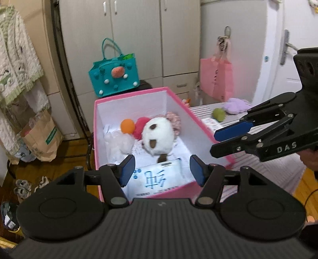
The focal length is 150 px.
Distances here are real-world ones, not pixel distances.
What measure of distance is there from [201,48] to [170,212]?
51.82 inches

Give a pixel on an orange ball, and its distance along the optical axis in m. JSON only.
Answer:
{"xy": [127, 126], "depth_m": 0.365}

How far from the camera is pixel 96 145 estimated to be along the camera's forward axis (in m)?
0.244

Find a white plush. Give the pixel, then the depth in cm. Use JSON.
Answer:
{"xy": [156, 137], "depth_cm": 31.5}

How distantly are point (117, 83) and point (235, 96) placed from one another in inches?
29.75

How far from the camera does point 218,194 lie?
0.209ft

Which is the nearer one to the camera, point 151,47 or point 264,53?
point 264,53

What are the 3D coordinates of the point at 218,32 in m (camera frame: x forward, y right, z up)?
(0.861, 0.414, 0.647)

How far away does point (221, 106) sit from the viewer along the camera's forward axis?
1.752 feet

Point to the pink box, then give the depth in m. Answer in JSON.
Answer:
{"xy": [131, 95], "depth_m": 0.386}

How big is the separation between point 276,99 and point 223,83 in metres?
0.751

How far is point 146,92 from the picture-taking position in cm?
39.5

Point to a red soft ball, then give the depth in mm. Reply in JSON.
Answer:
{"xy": [140, 124], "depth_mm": 379}

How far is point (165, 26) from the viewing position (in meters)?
0.925

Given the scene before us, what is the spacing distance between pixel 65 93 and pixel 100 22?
2.192ft

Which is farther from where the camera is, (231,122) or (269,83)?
(269,83)

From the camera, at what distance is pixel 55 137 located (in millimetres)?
966

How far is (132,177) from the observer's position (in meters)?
0.281

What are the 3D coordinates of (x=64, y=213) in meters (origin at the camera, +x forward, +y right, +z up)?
(0.042, -0.038, -0.036)

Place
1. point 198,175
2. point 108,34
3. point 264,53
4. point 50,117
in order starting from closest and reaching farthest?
1. point 198,175
2. point 264,53
3. point 108,34
4. point 50,117

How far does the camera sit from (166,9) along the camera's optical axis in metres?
0.843
